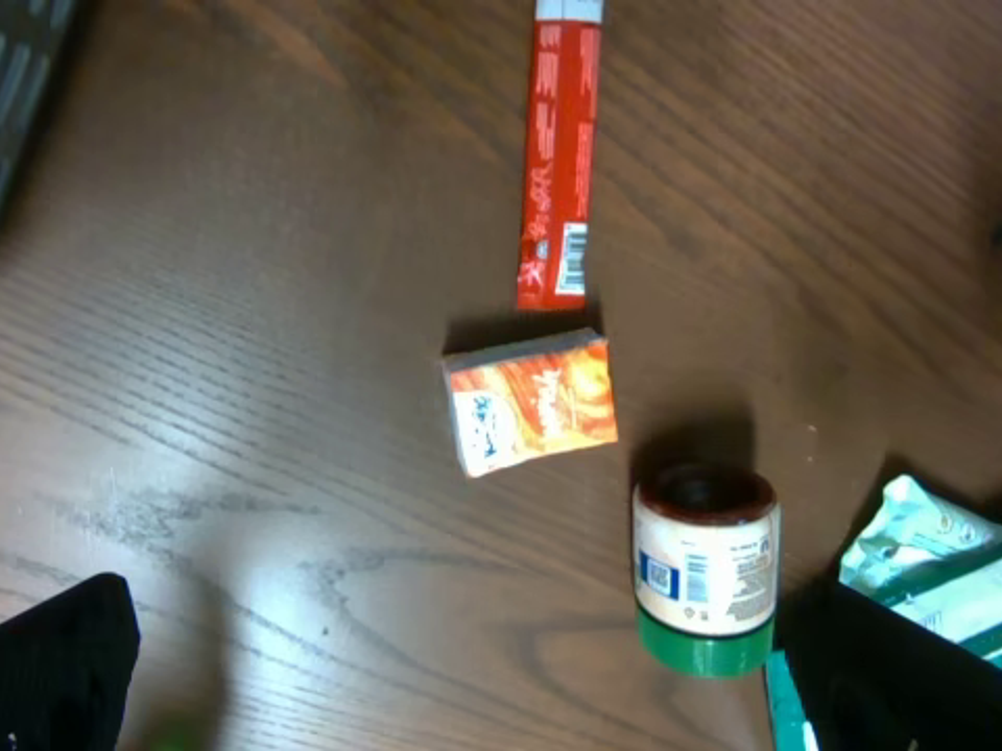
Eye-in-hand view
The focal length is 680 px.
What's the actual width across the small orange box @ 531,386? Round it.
approximately 7 centimeters
